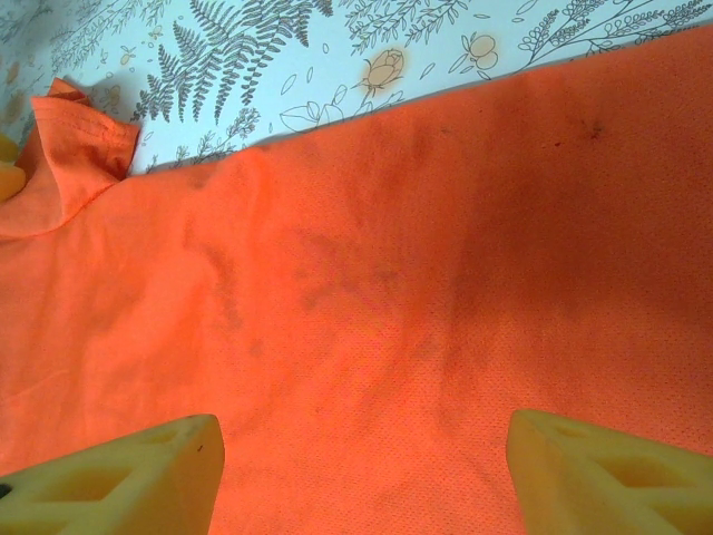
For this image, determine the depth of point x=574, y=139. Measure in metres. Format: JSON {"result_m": 0.155}
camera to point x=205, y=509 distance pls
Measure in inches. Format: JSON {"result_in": 3.4}
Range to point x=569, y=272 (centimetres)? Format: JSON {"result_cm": 14.9}
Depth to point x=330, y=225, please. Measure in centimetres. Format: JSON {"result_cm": 19.5}
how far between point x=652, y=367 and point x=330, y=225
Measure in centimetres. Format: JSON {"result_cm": 13.1}
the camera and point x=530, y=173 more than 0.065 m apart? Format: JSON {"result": true}
